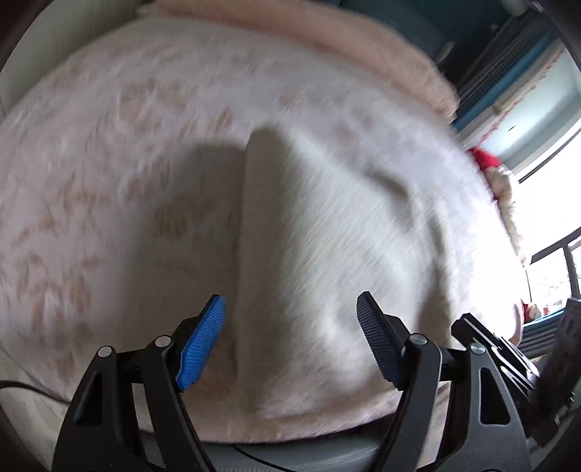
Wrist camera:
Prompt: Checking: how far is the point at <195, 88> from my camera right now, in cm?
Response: 27.3 cm

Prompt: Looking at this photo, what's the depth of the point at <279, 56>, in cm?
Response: 43.7 cm

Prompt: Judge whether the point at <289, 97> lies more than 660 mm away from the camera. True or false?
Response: false

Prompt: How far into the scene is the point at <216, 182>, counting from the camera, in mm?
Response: 220 mm

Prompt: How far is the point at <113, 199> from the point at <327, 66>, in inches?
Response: 25.6 in

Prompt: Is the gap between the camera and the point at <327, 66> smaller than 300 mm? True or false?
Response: false

